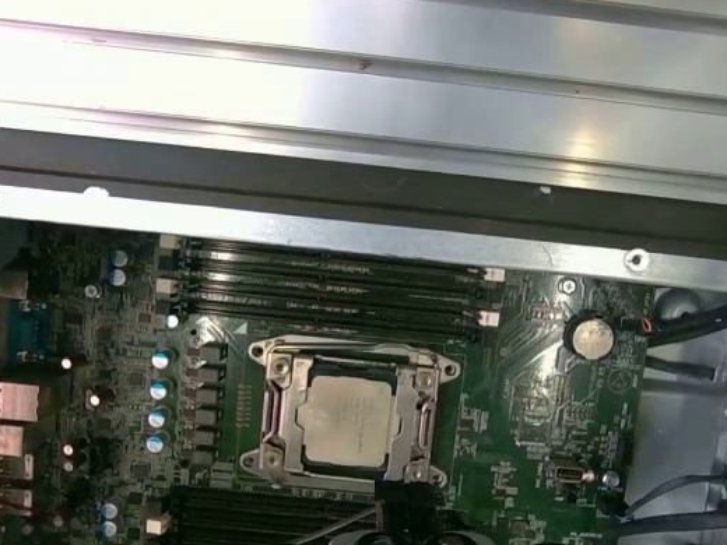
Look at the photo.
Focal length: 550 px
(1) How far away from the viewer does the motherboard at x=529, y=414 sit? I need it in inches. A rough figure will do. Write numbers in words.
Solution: Eleven inches.
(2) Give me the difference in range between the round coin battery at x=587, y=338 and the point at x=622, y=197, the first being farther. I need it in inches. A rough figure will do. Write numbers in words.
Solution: Six inches.
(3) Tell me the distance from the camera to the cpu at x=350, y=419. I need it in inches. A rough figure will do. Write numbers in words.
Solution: Ten inches.
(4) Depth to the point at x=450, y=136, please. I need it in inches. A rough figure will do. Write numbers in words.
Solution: Eleven inches.
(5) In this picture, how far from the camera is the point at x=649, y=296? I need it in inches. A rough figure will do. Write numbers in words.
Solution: Eleven inches.
